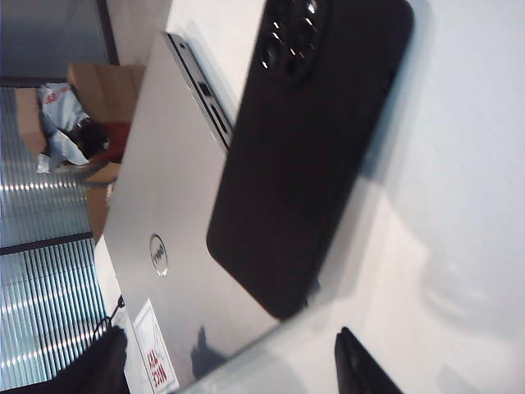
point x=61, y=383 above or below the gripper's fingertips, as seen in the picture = below
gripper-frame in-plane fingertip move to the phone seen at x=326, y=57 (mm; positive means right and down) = (33, -47)
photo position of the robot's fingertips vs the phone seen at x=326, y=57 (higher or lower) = lower
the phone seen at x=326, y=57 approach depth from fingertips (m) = 0.114
